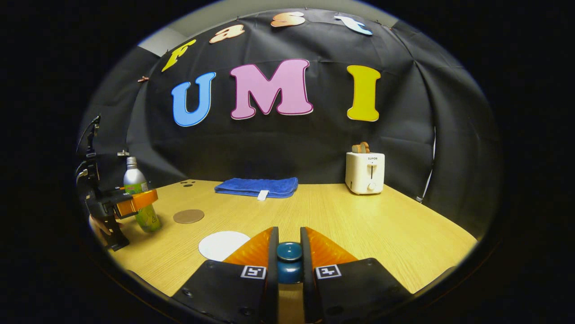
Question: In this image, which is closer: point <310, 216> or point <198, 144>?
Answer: point <310, 216>

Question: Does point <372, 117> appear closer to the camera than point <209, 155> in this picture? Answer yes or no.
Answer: yes

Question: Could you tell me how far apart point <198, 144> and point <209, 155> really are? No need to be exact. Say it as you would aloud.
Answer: eleven centimetres

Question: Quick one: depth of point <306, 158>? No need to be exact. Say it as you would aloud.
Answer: seventy-one centimetres

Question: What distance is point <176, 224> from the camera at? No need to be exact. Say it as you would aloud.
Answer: twenty-seven centimetres

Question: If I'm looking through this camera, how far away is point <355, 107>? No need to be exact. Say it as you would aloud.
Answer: fifty-seven centimetres

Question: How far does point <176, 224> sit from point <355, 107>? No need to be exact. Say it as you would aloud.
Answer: eighty-four centimetres

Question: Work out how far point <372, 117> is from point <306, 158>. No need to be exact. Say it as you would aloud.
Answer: forty-one centimetres

